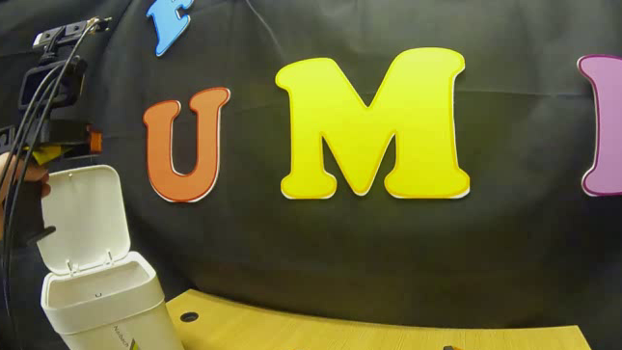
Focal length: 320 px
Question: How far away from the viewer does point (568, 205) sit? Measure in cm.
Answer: 38.7 cm

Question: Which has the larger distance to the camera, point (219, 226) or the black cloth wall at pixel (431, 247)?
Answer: point (219, 226)

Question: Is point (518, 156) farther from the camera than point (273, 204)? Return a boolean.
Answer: false

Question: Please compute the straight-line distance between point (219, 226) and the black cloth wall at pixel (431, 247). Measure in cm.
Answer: 47.7 cm

